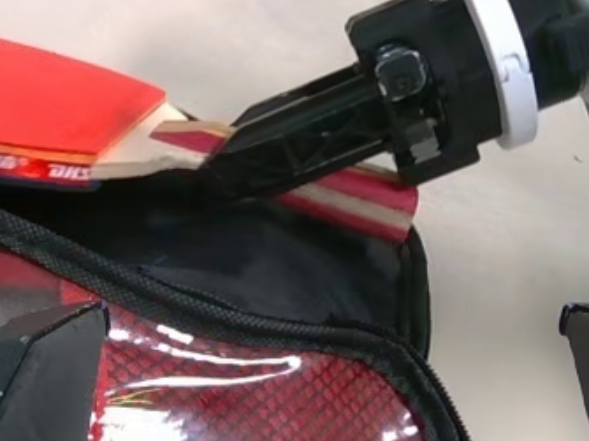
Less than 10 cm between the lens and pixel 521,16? no
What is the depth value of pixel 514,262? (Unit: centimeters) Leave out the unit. 30.3
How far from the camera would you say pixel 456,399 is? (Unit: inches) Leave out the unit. 9.2
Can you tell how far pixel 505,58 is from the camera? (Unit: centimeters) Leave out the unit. 20.5
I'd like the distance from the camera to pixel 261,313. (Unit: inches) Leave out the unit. 9.1
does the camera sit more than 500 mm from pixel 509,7 no
